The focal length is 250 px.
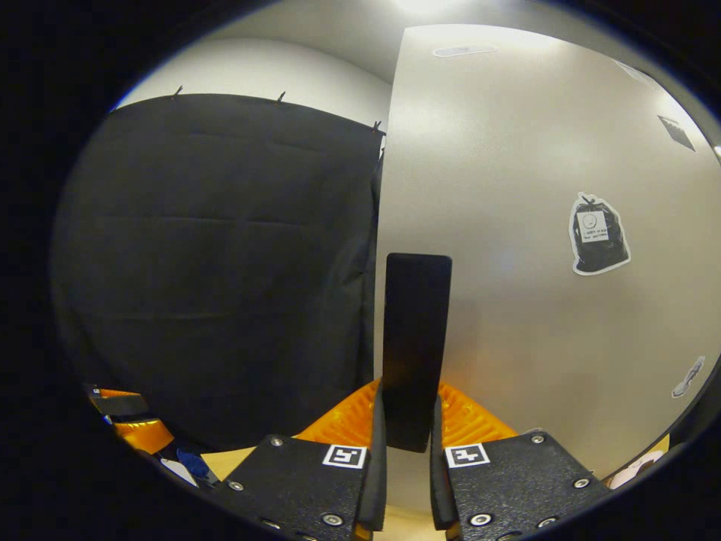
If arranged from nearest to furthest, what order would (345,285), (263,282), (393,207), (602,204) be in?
(602,204) → (393,207) → (263,282) → (345,285)

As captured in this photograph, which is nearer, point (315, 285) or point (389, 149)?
point (389, 149)

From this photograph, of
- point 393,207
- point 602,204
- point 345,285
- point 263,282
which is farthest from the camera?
point 345,285

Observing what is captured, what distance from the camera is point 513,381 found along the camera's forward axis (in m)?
0.117

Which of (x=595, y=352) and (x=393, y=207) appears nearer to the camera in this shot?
(x=595, y=352)

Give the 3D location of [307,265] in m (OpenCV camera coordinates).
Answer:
(-0.183, -0.019, 0.814)

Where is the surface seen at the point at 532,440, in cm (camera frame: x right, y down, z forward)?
(5.6, 6.9, 4.7)

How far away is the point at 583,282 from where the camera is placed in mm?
90

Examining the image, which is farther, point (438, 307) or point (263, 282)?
point (263, 282)

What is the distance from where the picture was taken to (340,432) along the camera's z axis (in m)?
0.079

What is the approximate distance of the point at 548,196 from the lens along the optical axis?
10.4 cm

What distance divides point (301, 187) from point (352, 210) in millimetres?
285

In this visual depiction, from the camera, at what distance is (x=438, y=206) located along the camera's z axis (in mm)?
157

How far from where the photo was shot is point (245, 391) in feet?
1.941

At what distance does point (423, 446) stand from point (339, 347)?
31.41 inches

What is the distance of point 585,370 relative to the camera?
83 millimetres

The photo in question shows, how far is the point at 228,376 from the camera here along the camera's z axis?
56.4cm

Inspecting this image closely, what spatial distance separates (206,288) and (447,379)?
611 mm

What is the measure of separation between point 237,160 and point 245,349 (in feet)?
2.053

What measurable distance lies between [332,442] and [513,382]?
0.395ft

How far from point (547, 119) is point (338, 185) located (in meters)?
0.946

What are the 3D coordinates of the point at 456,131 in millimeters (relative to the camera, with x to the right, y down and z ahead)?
(67, -122, 145)

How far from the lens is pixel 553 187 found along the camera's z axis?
0.329 ft
